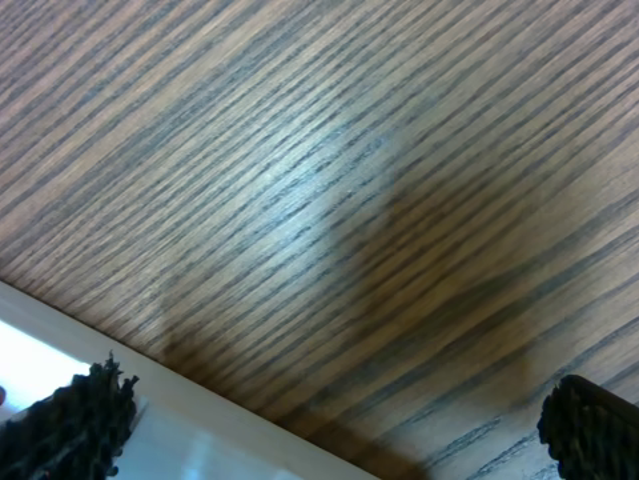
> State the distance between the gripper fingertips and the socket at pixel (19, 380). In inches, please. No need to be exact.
3 inches
